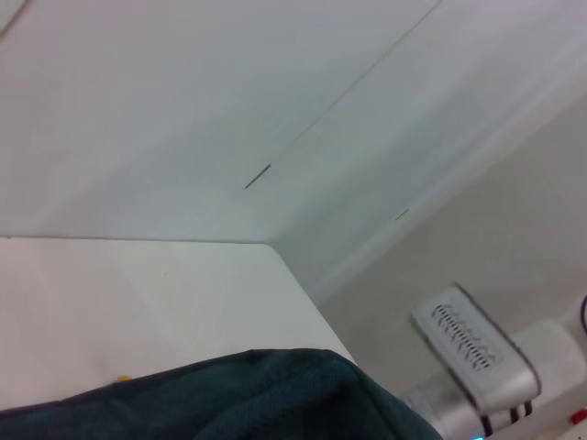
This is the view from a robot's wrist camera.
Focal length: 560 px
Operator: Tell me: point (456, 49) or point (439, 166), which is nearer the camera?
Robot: Point (456, 49)
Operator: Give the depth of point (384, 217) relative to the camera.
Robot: 122.2 cm
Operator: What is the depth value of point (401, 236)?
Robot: 150.8 cm
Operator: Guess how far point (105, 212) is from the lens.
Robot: 53.6 cm
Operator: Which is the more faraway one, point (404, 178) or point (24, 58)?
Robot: Point (404, 178)
